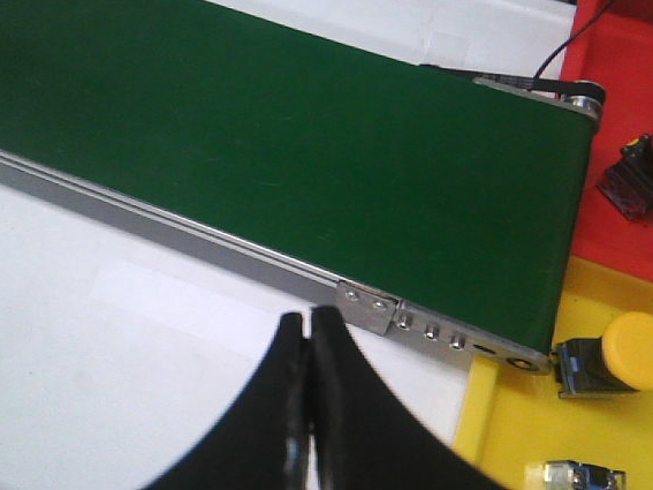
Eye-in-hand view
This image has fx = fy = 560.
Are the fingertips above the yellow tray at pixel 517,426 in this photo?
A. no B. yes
B

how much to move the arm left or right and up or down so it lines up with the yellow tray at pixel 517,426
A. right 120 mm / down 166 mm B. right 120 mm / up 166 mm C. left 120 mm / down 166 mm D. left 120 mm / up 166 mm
A

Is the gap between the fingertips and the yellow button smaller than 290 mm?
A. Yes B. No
A

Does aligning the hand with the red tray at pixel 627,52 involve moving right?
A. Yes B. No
A

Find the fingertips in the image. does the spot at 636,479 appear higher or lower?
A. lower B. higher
A

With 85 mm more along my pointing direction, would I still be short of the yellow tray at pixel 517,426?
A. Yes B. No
A

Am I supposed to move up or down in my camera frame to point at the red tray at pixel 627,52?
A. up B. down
A

